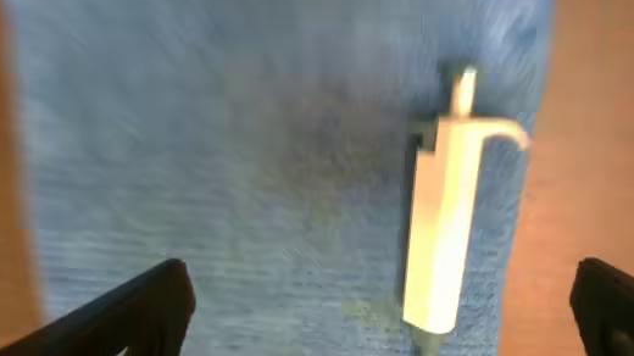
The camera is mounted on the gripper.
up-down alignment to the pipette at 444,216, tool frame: 5 cm down
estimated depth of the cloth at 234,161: 21 cm
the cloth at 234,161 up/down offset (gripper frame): 3 cm down
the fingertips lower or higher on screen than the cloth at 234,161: lower
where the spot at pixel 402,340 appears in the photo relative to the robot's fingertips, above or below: below
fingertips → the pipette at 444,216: 11 cm
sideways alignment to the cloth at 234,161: 8 cm left
